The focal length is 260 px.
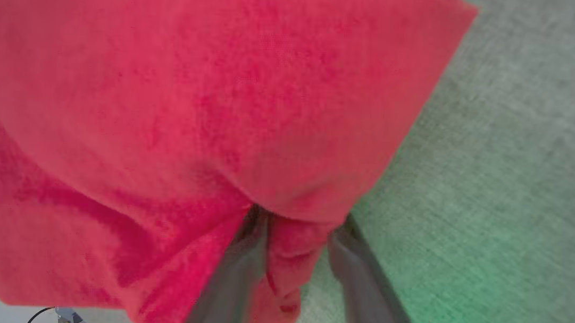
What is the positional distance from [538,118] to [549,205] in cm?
2.4

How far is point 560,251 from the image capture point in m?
0.069

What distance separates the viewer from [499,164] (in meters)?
0.071

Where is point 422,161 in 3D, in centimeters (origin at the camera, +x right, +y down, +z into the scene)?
(4.3, 0.0, 8.2)

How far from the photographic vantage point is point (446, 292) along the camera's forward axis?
8.7cm

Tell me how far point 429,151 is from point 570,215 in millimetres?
39

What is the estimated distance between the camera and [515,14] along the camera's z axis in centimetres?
6.4

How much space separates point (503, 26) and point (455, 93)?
20mm

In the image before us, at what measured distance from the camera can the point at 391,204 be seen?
90 millimetres

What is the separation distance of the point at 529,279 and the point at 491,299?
0.042ft

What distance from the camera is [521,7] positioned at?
6.3 cm

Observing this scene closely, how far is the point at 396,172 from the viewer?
87 mm

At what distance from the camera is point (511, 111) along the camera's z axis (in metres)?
0.067

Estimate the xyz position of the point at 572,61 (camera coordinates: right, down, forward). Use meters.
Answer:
(0.073, -0.026, 0.062)

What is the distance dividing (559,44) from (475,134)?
30 millimetres

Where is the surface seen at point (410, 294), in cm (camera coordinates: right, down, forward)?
(4.4, 4.8, 9.3)

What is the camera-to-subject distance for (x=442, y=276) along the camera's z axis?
0.284ft
